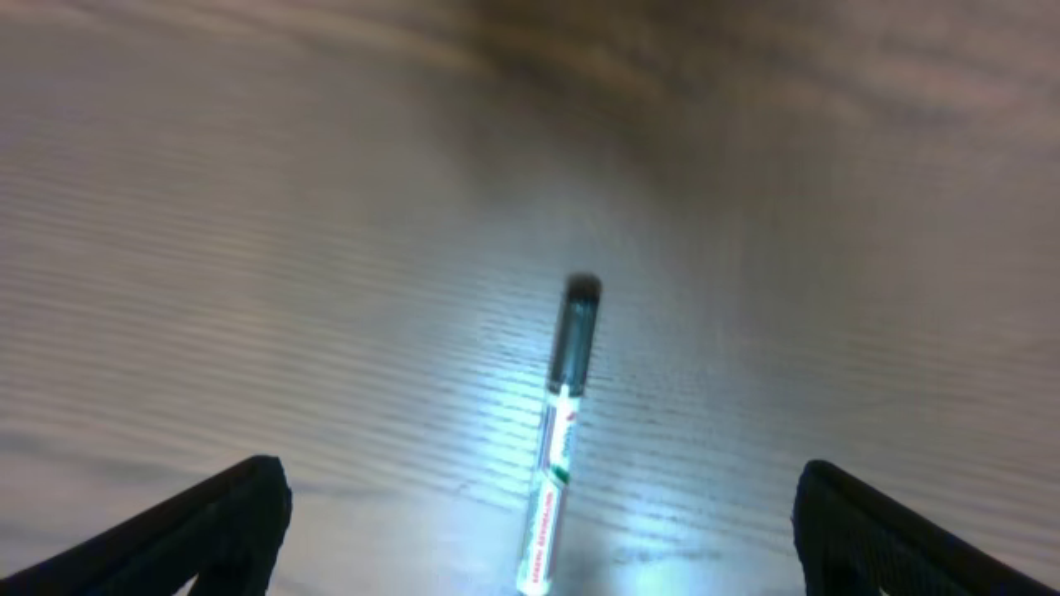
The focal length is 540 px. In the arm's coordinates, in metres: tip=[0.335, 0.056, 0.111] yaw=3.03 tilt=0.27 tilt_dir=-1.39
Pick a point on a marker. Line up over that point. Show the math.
Marker: pixel (565, 389)
Where the gripper would land: (555, 332)
Error right in the image ≈ 0.004 m
Error up in the image ≈ -0.021 m
Image right, in the arm's axes = (cos(yaw), sin(yaw)) = (cos(3.03), sin(3.03)) = (-0.994, 0.111)
Image up, in the arm's axes = (-sin(yaw), cos(yaw)) = (-0.111, -0.994)
Move = error right * image right + error up * image up = 0.004 * (-0.994, 0.111) + (-0.021) * (-0.111, -0.994) = (-0.002, 0.021) m
New position = tip + move = (0.335, 0.056) + (-0.002, 0.021) = (0.333, 0.077) m
Distance to move = sqrt((-0.002)^2 + 0.021^2) = 0.021 m
Lined up before the move (within 0.02 m)? 0.021 >= 0.02, so no
